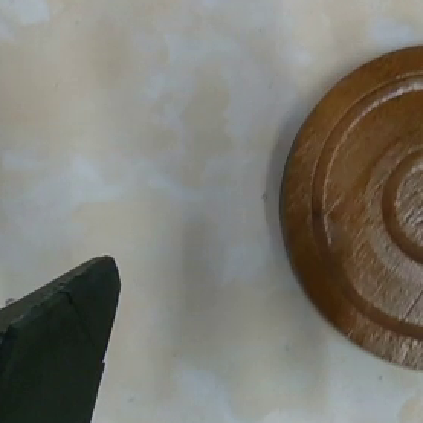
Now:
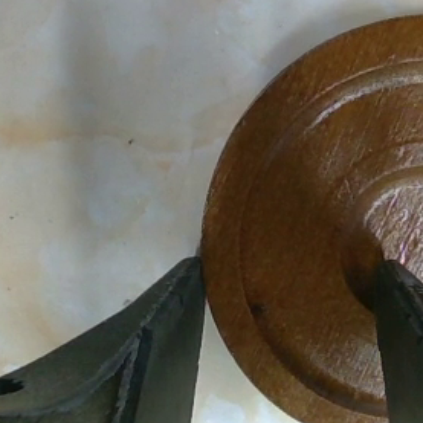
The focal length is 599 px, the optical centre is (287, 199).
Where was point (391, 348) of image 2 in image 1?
on the gripper
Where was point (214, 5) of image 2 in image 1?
out of view
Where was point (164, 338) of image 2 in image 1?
on the gripper
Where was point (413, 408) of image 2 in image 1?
on the gripper
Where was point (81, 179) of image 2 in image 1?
out of view
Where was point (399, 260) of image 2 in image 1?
moved
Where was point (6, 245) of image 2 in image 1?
out of view
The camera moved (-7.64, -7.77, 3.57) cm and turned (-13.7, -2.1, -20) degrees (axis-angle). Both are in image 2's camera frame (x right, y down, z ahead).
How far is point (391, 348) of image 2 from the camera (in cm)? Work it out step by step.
Same point in image 1: it moves with the camera, so can't triangulate
Depth ≈ 12.1 cm
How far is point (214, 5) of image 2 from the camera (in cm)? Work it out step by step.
Same point in image 1: out of view, so can't triangulate
Depth ≈ 13.9 cm
